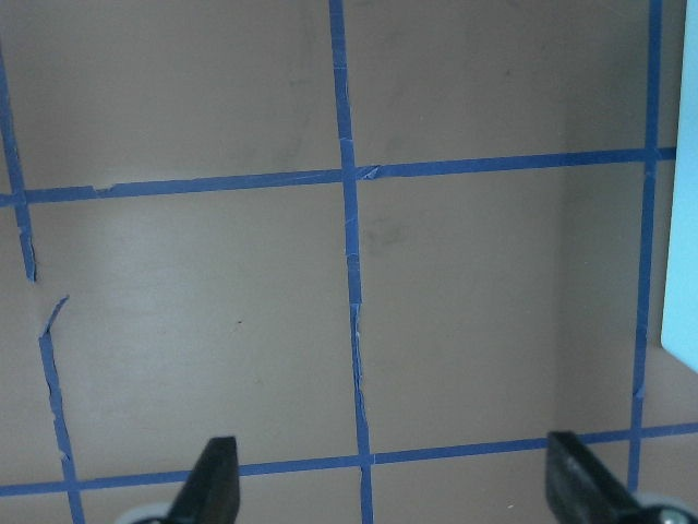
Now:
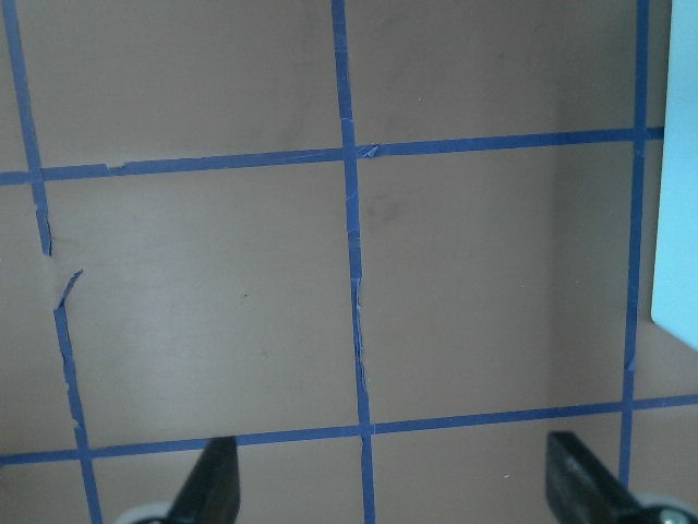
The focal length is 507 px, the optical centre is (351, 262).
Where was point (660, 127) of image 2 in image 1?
[672, 147]
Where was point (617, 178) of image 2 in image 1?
[627, 200]
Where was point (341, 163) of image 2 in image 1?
[340, 184]
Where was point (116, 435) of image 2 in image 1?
[104, 466]
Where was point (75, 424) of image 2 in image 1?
[62, 455]
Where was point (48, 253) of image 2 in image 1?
[32, 279]
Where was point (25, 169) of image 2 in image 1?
[8, 192]
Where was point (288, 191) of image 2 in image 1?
[284, 214]
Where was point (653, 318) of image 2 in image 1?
[663, 344]
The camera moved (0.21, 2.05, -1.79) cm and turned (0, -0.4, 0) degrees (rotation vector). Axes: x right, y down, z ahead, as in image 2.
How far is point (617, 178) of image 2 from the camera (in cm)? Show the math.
In image 1: (627, 200)
Lens distortion: small
With the camera's turn undone = (627, 200) rotated by (0, 0.4, 0) degrees = (632, 200)
Parallax in y = 200 - 178 = 22 px
Pixels from centre = 200 - 262 = -62 px
Depth = (focal length * move down - pixels from centre * move ahead) / parallax = (507 * 2.05 - (-62) * (-1.79)) / 22 = (1039.35 - 110.98) / 22 = 928.37 / 22 = 42.2 cm
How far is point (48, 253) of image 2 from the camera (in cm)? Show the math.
In image 1: (32, 279)
Lens distortion: small
With the camera's turn undone = (32, 279) rotated by (0, 0.4, 0) degrees = (37, 279)
Parallax in y = 279 - 253 = 26 px
Pixels from centre = 279 - 262 = 17 px
Depth = (focal length * move down - pixels from centre * move ahead) / parallax = (507 * 2.05 - 17 * (-1.79)) / 26 = (1039.35 - (-30.43)) / 26 = 1069.78 / 26 = 41.1 cm
